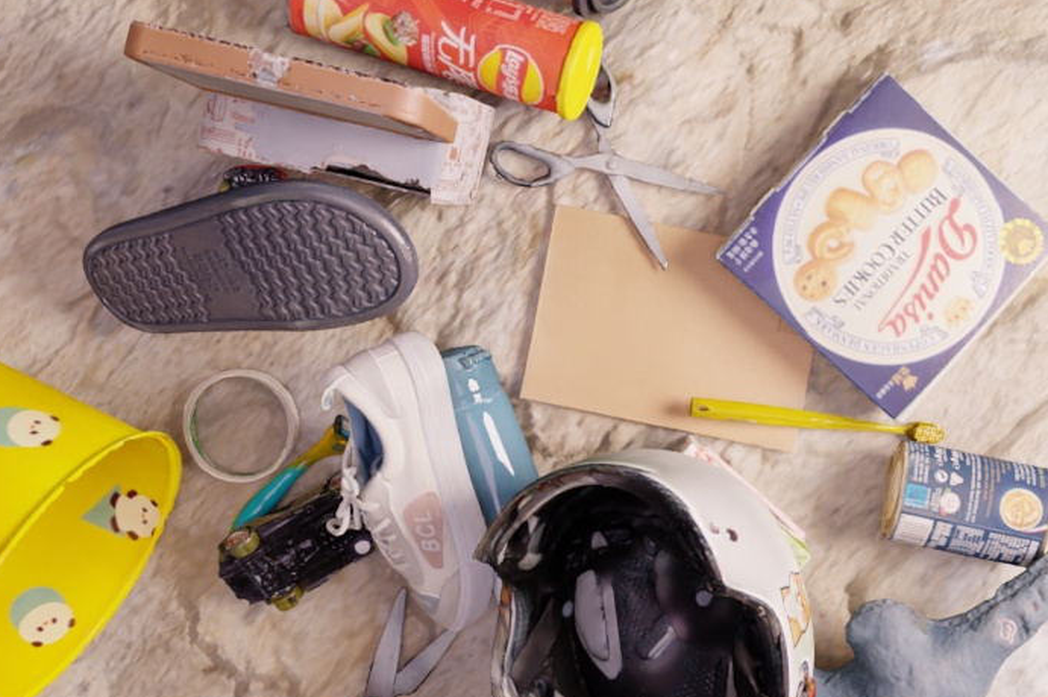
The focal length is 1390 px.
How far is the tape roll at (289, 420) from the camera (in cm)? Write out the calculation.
Edges: (181, 426), (300, 426)
Real size parallel to the image plane ≈ 9.0 cm
Apparent size = 300 - 181 = 119 px
Distance = focal length · real size / apparent size = 1390 · 9.0 / 119 = 105.1 cm
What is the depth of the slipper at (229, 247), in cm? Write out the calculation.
Edges: (81, 261), (416, 253)
Real size parallel to the image plane ≈ 23.5 cm
Apparent size = √((416 - 81)² + (261 - 253)²) = 335 px
Distance = focal length · real size / apparent size = 1390 · 23.5 / 335 = 97.5 cm
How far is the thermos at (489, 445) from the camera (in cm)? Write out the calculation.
Edges: (445, 350), (499, 514)
Real size parallel to the image plane ≈ 12.8 cm
Apparent size = √((499 - 445)² + (514 - 350)²) = 173 px
Distance = focal length · real size / apparent size = 1390 · 12.8 / 173 = 102.8 cm
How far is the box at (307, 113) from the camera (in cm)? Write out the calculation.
Edges: (127, 57), (488, 139)
Real size parallel to the image plane ≈ 24.2 cm
Apparent size = √((488 - 127)² + (139 - 57)²) = 370 px
Distance = focal length · real size / apparent size = 1390 · 24.2 / 370 = 90.9 cm
